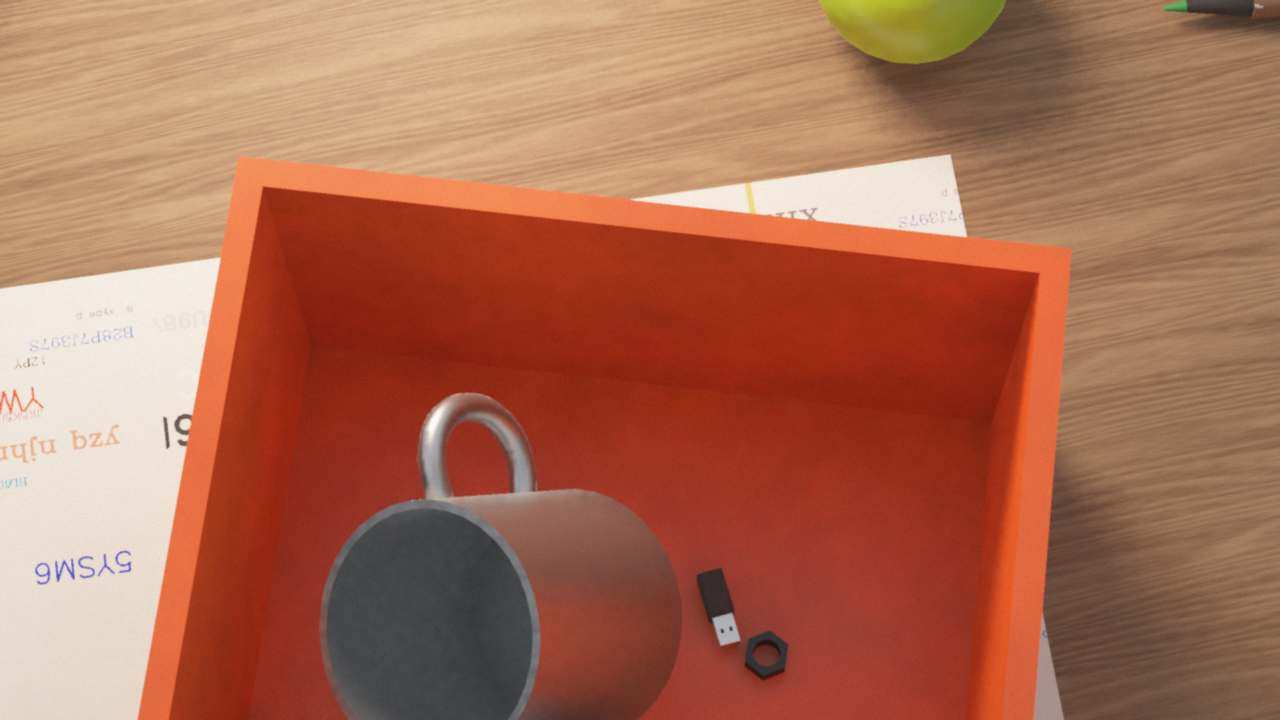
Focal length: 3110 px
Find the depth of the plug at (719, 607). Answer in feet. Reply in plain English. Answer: The camera sees the plug at (719, 607) at a depth of 4.0 ft.
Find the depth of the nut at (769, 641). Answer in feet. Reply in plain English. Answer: The camera sees the nut at (769, 641) at a depth of 4.0 ft.
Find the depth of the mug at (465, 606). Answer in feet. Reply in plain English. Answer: The camera sees the mug at (465, 606) at a depth of 3.8 ft.
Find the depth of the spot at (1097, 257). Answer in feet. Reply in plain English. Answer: The camera sees the spot at (1097, 257) at a depth of 4.2 ft.
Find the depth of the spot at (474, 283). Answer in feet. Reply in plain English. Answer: The camera sees the spot at (474, 283) at a depth of 3.9 ft.
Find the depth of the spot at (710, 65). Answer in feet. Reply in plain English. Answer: The camera sees the spot at (710, 65) at a depth of 4.3 ft.
